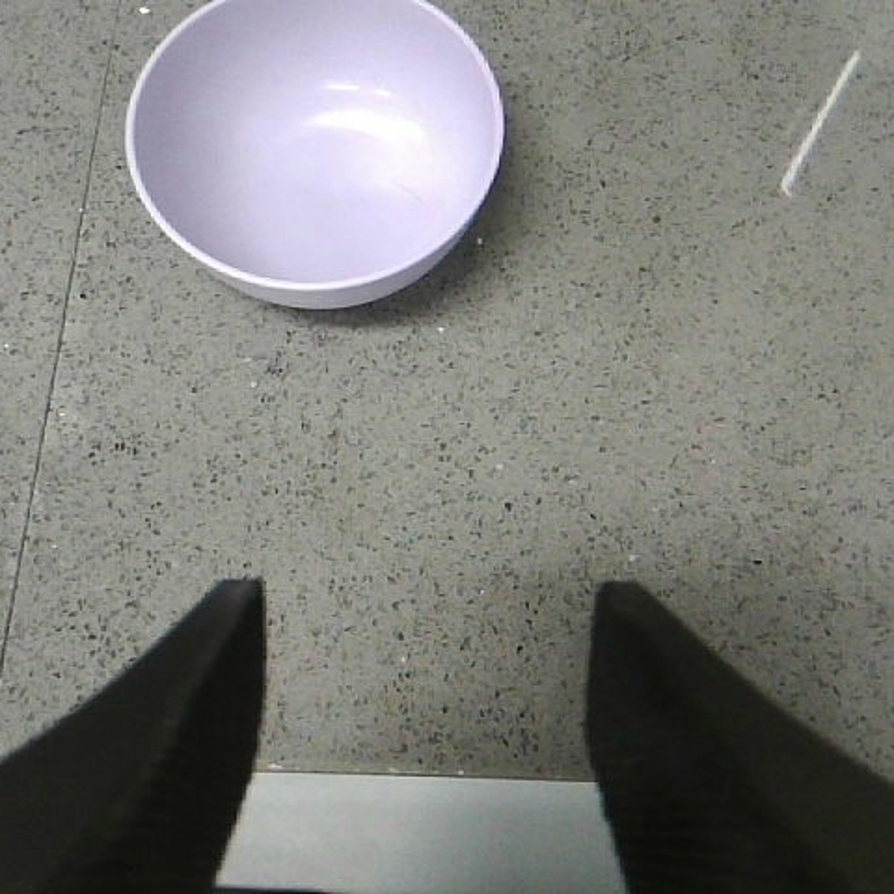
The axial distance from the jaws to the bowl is 29.1 cm.
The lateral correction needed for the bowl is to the left.
